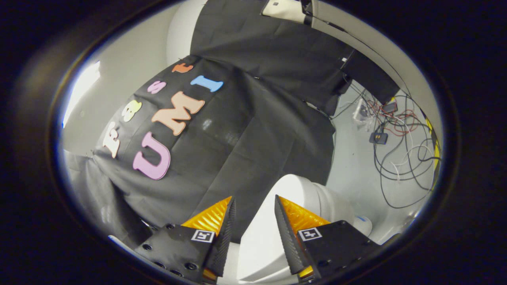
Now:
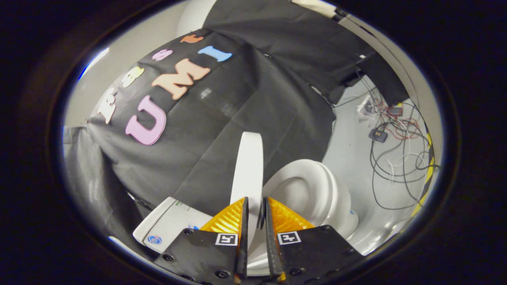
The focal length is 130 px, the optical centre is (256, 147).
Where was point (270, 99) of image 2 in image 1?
[267, 124]
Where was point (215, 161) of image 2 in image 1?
[223, 191]
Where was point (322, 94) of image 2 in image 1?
[317, 108]
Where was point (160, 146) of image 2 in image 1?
[168, 181]
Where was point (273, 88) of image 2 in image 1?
[268, 112]
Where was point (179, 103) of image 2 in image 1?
[180, 139]
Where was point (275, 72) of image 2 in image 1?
[267, 95]
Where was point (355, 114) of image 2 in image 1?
[352, 122]
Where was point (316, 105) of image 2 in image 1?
[313, 121]
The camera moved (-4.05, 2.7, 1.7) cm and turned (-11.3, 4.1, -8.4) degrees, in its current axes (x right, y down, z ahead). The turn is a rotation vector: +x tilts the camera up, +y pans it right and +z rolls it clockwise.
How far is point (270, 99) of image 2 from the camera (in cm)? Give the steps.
In image 1: (267, 124)
Lens distortion: too large to triangulate
Estimated depth ≈ 81.6 cm
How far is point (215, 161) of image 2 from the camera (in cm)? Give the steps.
In image 1: (223, 191)
Lens distortion: too large to triangulate
Estimated depth ≈ 66.0 cm
